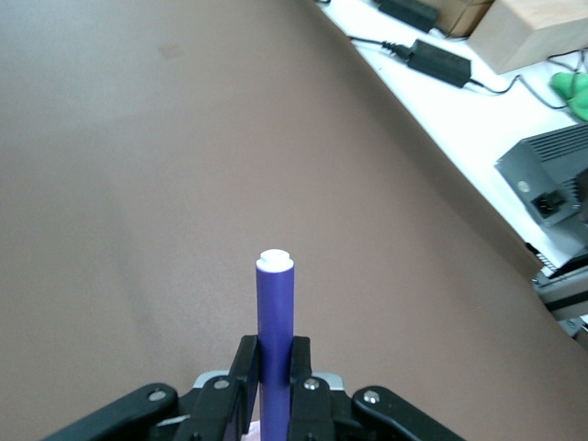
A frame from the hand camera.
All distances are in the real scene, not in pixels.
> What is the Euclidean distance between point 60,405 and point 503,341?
Somewhere around 41.3 cm.
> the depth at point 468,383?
I'd estimate 34.6 cm.
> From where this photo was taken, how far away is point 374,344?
About 34.3 cm from the camera.
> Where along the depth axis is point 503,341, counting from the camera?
Looks like 37.6 cm.
